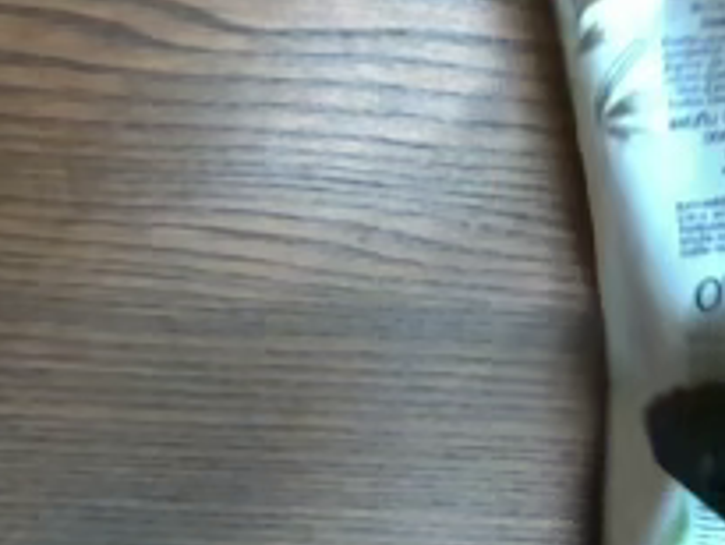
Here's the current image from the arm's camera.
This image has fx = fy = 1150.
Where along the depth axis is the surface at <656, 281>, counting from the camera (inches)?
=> 9.7 inches.
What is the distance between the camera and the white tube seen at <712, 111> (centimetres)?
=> 24.0 centimetres.
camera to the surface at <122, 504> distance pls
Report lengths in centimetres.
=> 26.2 centimetres.
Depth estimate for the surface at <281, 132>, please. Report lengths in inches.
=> 10.1 inches.
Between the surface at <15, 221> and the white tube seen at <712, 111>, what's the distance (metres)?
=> 0.148 metres.
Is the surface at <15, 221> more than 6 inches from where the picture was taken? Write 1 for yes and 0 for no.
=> 1
